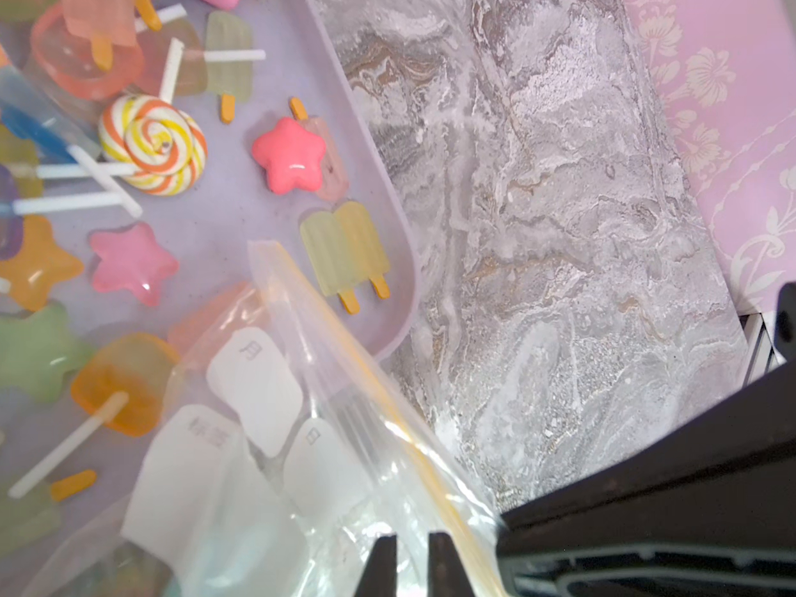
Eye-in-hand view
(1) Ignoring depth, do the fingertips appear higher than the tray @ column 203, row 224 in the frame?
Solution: no
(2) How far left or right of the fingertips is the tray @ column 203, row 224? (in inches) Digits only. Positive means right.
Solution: -2.5
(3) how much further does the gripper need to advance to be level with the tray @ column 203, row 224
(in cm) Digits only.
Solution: 6.6
